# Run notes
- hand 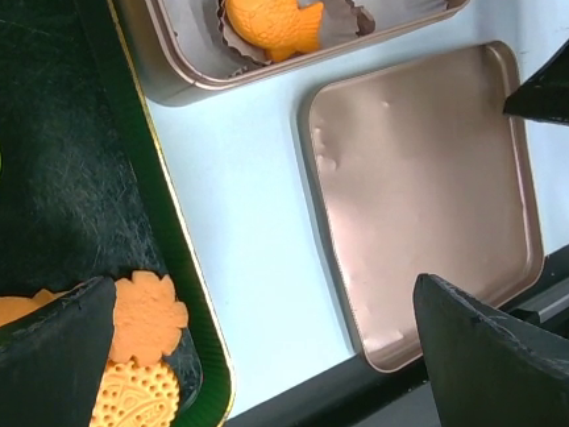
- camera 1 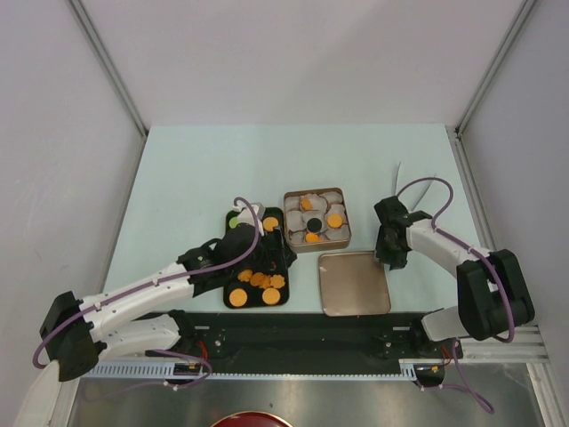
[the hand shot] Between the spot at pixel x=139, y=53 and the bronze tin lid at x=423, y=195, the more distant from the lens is the bronze tin lid at x=423, y=195.
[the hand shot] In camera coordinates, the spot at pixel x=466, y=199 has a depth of 37.4 cm.
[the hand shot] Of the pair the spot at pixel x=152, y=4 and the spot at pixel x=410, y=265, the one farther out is the spot at pixel x=410, y=265.
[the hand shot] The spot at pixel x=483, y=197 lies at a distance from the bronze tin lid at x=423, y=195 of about 6.2 cm.
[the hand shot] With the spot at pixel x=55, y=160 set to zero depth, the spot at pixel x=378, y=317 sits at 10.5 cm.
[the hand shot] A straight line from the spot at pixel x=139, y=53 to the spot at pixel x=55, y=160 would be 6.1 cm long.
